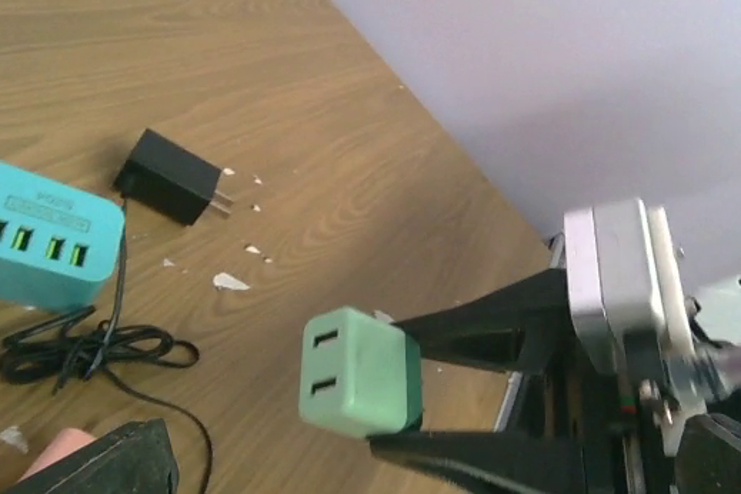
Does nudging the plug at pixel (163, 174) on its left side, as the camera sees it, move it closer or farther, relative to the green block at pixel (360, 384)? closer
If a scanner read the photo column by column starting from the left, which would it reach first: the teal power strip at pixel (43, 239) or the green block at pixel (360, 384)? the teal power strip
Cropping slivers off the image's upper edge, which object is lost sooner, the green block at pixel (360, 384) or the plug? the plug
If the image were rotated 180 degrees in its own plane, which side of the plug would the teal power strip be on, right or left? right
